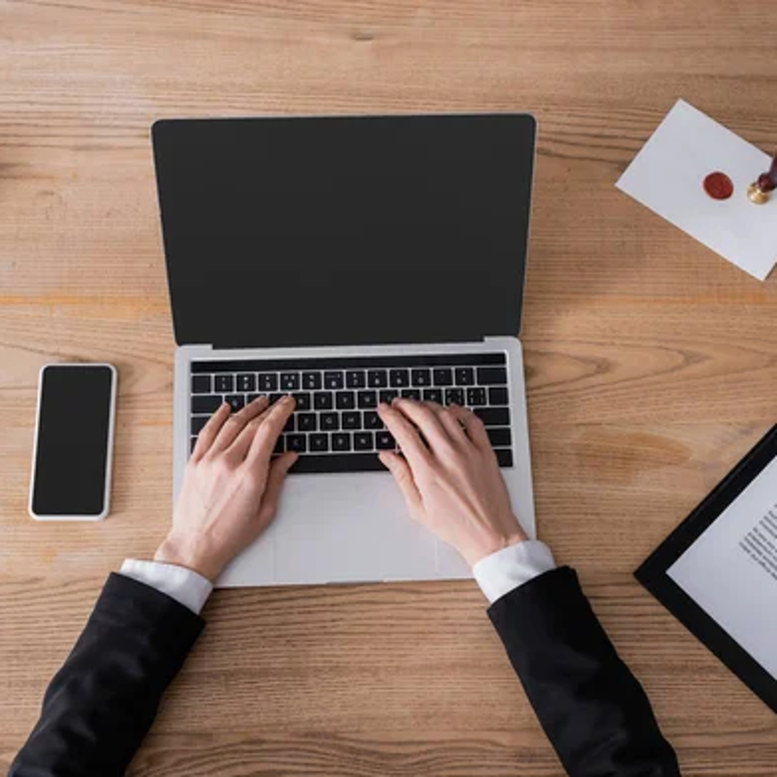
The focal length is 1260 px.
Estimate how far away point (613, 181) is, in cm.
116.7
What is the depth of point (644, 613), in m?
1.07
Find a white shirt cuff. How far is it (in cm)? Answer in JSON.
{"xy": [171, 581], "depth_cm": 104.0}
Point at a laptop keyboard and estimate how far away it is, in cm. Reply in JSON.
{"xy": [352, 402], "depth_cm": 110.3}
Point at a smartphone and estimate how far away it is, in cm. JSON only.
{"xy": [74, 442], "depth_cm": 110.0}
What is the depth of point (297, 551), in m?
1.07
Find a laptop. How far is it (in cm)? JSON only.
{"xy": [346, 312], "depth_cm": 109.2}
